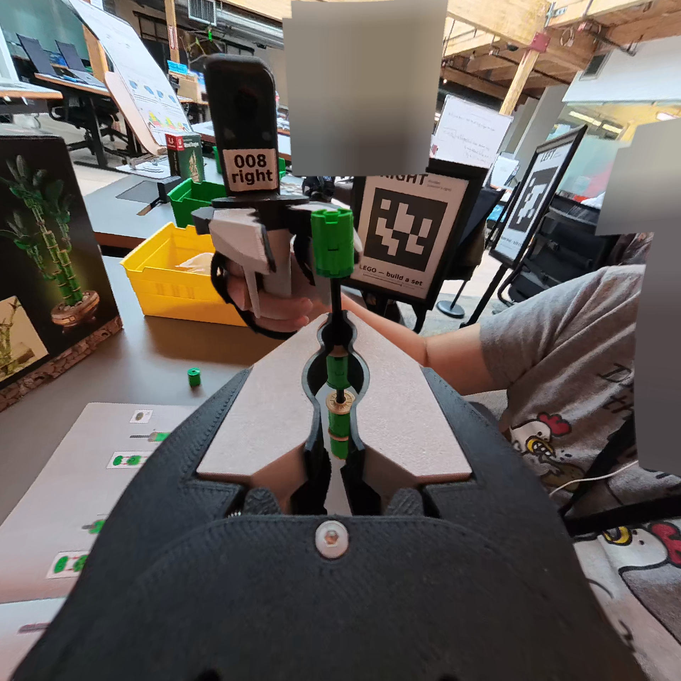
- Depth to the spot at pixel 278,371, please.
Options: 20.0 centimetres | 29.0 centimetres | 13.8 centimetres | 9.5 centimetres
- 9.5 centimetres
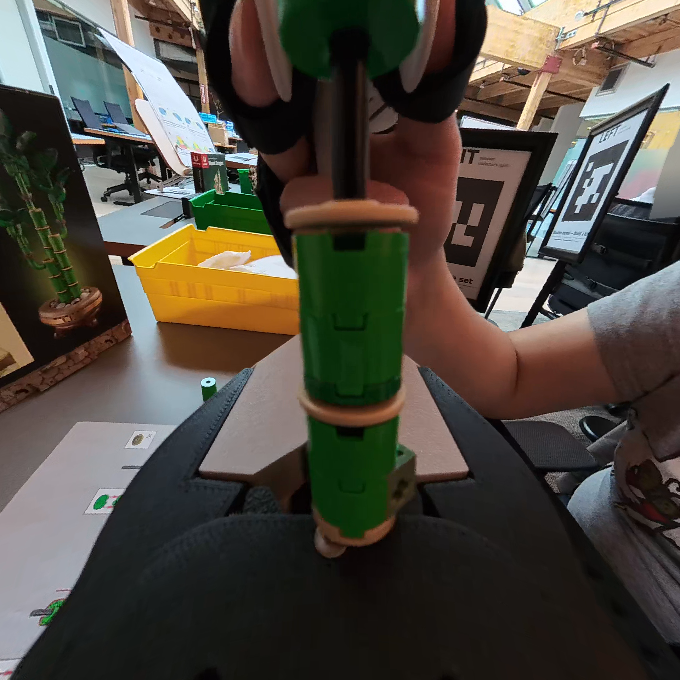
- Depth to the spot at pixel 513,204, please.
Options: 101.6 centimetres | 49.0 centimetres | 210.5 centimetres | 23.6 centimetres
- 49.0 centimetres
